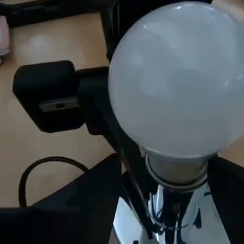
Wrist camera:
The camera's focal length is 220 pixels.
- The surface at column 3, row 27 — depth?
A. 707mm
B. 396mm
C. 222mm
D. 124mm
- B. 396mm
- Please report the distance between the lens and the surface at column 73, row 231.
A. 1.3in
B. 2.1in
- B. 2.1in
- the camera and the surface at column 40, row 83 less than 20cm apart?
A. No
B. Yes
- B. Yes
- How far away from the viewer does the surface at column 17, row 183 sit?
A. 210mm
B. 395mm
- A. 210mm
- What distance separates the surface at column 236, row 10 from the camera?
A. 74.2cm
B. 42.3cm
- B. 42.3cm
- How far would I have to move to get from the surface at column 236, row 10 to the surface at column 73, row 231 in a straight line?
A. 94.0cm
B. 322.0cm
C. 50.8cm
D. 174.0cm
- C. 50.8cm
